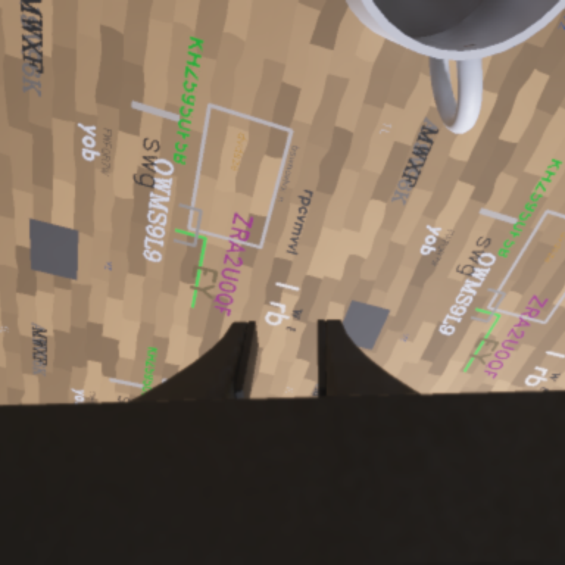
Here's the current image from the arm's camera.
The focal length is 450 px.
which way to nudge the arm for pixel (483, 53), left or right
Right.
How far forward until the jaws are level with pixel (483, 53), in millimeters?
Roughly 88 millimeters ahead of the tips.
